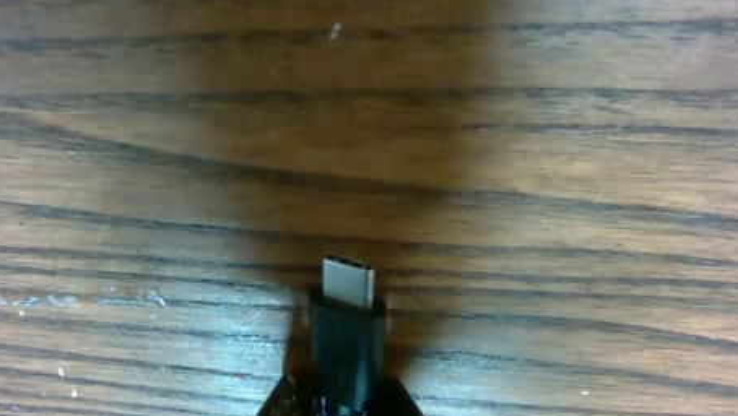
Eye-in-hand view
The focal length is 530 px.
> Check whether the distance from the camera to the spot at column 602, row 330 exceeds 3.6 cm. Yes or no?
Yes.
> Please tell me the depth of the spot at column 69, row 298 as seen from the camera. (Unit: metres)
I'd say 0.087 m.
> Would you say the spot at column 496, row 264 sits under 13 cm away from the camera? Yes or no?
Yes.
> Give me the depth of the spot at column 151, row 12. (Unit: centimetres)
It's about 6.8 cm away.
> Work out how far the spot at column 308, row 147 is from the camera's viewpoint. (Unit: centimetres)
Approximately 7.6 cm.
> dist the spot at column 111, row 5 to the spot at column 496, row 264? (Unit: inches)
About 2.6 in.
